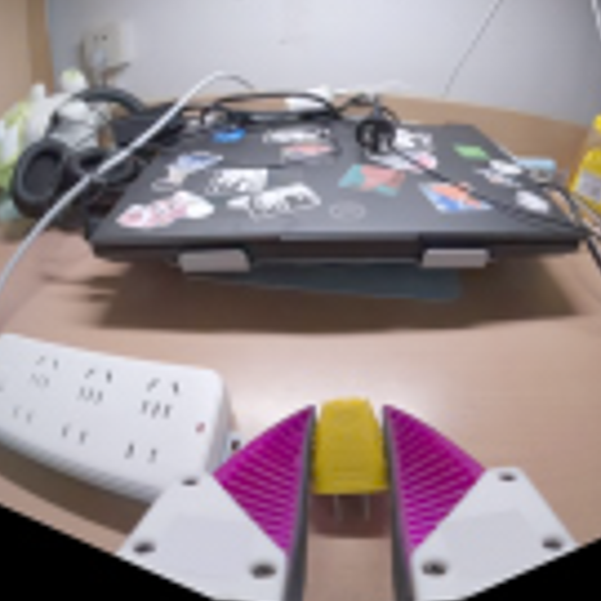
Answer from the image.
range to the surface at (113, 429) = 166mm.
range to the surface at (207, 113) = 397mm.
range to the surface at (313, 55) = 546mm.
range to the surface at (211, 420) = 173mm.
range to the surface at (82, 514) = 156mm.
